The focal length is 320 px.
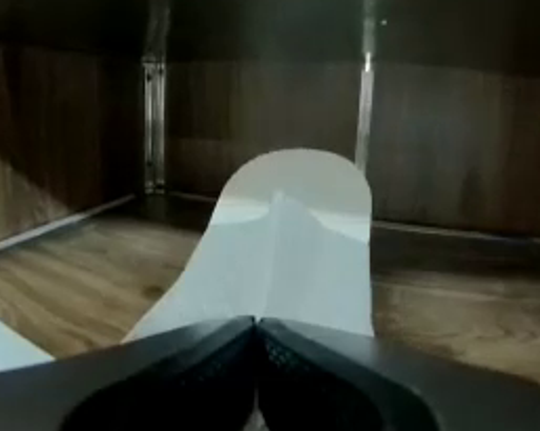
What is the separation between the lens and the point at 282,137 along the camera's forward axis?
18.78 inches

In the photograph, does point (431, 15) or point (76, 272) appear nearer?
point (431, 15)

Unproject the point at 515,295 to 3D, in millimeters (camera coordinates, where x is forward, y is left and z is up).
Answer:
(269, -239, -86)

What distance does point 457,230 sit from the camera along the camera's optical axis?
0.44 m

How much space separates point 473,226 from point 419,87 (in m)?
0.22

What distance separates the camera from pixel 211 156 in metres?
0.52

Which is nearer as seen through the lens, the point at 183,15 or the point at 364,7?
the point at 364,7

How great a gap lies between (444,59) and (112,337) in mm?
456

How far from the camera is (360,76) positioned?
41.5 centimetres

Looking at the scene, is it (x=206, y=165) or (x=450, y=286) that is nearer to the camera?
(x=450, y=286)

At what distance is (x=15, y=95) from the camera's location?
28.2cm

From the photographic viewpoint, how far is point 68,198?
1.278ft

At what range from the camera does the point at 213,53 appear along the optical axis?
0.41 m

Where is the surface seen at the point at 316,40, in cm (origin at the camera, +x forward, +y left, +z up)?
(31.9, -5.3, 19.4)

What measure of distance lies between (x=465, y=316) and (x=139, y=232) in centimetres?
35.9

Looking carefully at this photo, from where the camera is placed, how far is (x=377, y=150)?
440 millimetres

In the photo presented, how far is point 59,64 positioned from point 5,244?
0.763ft

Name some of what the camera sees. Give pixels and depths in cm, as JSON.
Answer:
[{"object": "pale grey slipper", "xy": [280, 232], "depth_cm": 16.1}]
